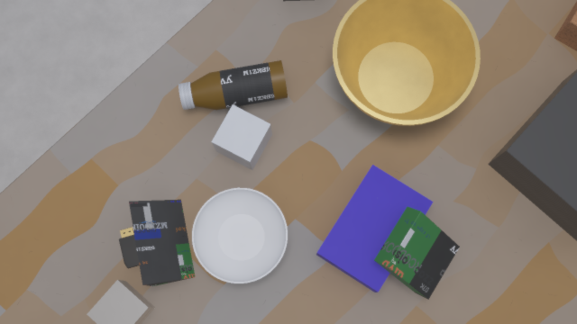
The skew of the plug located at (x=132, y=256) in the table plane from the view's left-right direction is 74 degrees.
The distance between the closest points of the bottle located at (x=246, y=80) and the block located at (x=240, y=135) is 0.6 cm.
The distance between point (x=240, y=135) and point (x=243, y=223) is 10.0 cm.
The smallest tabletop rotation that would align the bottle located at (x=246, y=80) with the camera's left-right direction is 10 degrees.
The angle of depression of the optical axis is 78 degrees.
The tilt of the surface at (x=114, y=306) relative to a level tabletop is 0 degrees.
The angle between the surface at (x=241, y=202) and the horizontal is 38 degrees.
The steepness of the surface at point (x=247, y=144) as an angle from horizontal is 0 degrees.
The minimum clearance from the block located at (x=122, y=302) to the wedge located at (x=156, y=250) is 1.5 cm.
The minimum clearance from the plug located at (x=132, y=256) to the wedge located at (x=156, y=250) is 0.4 cm.
